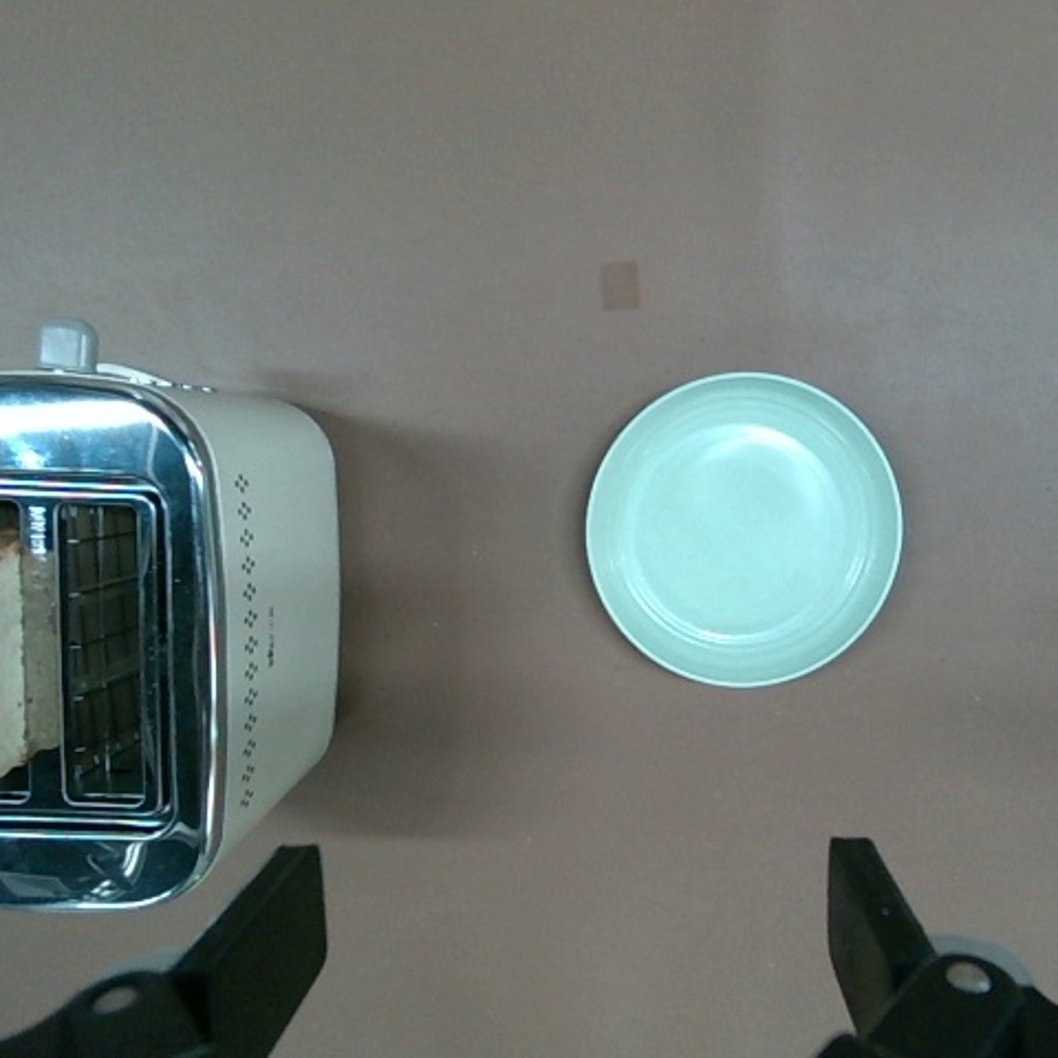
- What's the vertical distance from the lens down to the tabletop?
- About 0.557 m.
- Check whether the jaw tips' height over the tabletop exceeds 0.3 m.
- Yes.
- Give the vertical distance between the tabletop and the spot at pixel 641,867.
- About 0.000 m.
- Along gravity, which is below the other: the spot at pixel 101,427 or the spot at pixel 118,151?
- The spot at pixel 118,151.
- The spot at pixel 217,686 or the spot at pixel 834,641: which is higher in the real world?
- The spot at pixel 217,686.
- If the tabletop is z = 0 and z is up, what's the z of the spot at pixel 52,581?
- About 0.181 m.
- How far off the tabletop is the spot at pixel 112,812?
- About 0.178 m.
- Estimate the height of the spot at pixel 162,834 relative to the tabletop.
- About 0.178 m.
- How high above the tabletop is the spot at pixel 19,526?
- About 0.182 m.
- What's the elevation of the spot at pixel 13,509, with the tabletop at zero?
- About 0.180 m.
